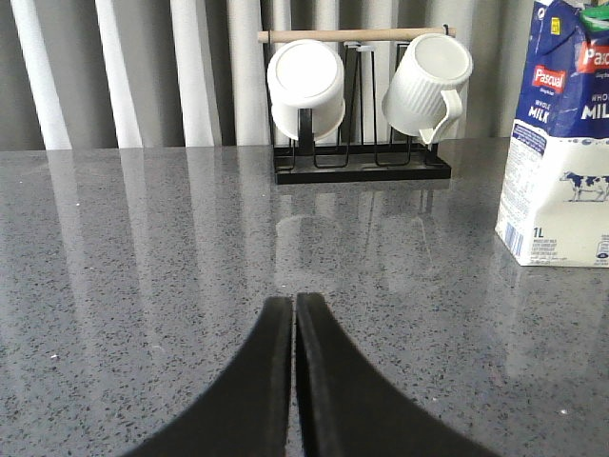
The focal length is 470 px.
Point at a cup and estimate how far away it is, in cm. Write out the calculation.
Pixel: (422, 100)
Edge pixels: (396, 70), (461, 100)
Size in the image = √((461 - 396)² + (100 - 70)²) = 72 px
Physical size ≈ 8.5 cm
Distance from the camera = focal length · physical size / size in the image = 470 · 8.5 / 72 = 55.5 cm
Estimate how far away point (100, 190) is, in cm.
57.1
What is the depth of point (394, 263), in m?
0.39
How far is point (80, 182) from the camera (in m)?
0.60
